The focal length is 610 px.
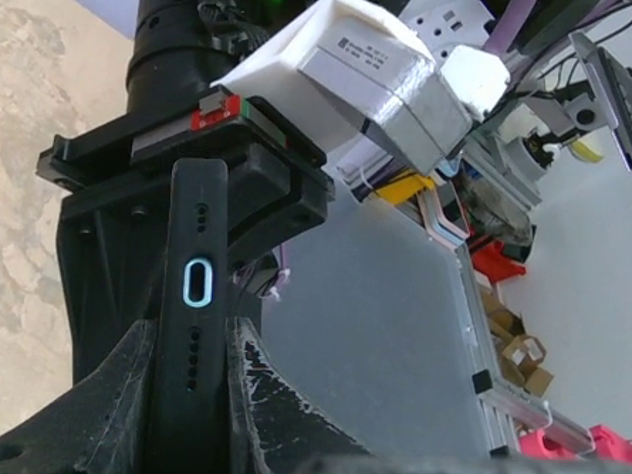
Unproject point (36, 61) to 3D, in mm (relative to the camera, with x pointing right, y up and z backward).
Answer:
(-292, 183, -599)

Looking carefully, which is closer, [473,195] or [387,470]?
[387,470]

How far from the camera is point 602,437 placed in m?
0.944

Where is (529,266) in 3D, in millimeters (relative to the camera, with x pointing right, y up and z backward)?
(1120, -155, -3454)

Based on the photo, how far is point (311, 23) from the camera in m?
0.195

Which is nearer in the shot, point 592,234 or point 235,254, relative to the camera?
point 235,254

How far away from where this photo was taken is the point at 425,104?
0.185m

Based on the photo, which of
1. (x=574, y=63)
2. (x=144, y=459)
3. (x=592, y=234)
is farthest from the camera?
(x=592, y=234)

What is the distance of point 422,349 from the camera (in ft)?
2.819

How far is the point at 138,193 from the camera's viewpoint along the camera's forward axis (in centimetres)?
21.9

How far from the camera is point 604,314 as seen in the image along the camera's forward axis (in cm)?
307.3

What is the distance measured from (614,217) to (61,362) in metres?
3.312

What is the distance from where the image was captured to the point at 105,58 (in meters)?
0.688

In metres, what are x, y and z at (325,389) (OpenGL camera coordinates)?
(0.008, -0.162, -0.659)

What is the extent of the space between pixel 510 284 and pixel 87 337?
11.197 feet

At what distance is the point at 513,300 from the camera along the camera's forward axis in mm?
3392

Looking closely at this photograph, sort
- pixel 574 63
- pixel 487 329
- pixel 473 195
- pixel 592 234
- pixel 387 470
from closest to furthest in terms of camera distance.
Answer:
pixel 387 470
pixel 574 63
pixel 487 329
pixel 473 195
pixel 592 234

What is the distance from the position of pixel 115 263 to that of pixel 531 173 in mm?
1499

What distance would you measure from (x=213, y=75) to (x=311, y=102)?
0.162 feet

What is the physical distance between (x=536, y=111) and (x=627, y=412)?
227.0 centimetres

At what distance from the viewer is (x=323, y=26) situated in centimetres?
19.3

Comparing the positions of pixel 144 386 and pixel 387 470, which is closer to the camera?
pixel 387 470

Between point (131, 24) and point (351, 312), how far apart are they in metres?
0.463
